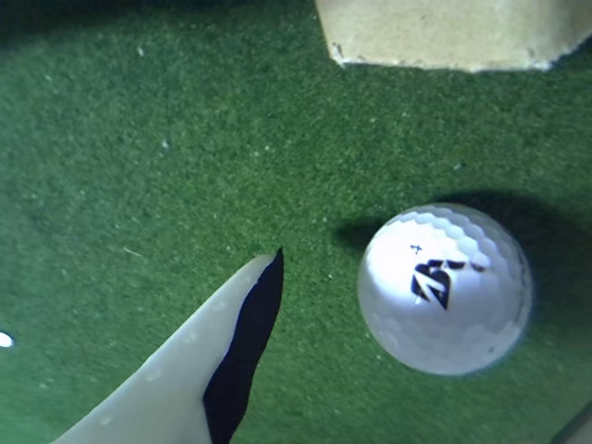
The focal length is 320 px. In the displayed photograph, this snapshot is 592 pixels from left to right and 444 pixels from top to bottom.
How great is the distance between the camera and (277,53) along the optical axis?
98mm

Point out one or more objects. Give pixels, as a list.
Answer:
- cardboard (452, 32)
- ball (445, 288)

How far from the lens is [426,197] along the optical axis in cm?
11.9

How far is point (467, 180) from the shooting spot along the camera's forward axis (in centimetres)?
11.7

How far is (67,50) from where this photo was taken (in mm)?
98

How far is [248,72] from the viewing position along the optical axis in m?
0.10

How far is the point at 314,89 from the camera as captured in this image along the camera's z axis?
4.05 inches

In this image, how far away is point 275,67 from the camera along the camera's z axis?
3.94 inches

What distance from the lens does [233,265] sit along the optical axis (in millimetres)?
132
